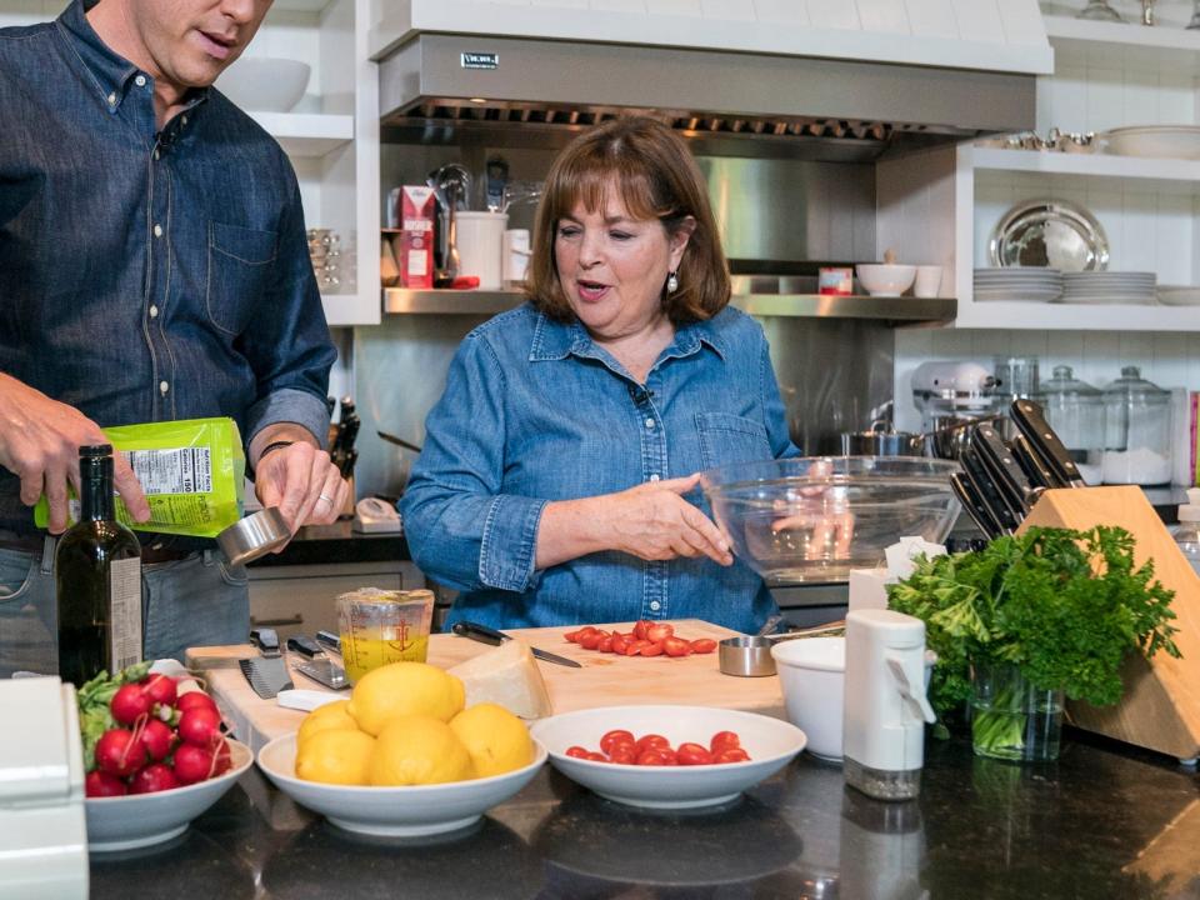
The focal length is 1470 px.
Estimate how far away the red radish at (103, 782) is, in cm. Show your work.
Endpoints: (85, 785), (126, 785)
Physical size ≈ 3.1 cm
Size in pixels = 126 − 85 = 41 px
Depth = focal length × physical size / size in pixels = 1470 × 3.1 / 41 = 111.1 cm
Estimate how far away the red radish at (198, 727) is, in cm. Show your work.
Endpoints: (178, 732), (222, 732)
Physical size ≈ 3.4 cm
Size in pixels = 222 − 178 = 44 px
Depth = focal length × physical size / size in pixels = 1470 × 3.4 / 44 = 113.6 cm
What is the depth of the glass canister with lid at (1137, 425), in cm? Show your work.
Endpoints: (1135, 366), (1133, 484)
Physical size ≈ 35.0 cm
Size in pixels = √((1135 − 1133)² + (484 − 366)²) = 118 px
Depth = focal length × physical size / size in pixels = 1470 × 35.0 / 118 = 436.0 cm
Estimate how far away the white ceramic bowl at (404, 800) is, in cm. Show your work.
Endpoints: (256, 764), (538, 773)
Physical size ≈ 21.2 cm
Size in pixels = √((538 − 256)² + (773 − 764)²) = 282 px
Depth = focal length × physical size / size in pixels = 1470 × 21.2 / 282 = 110.5 cm
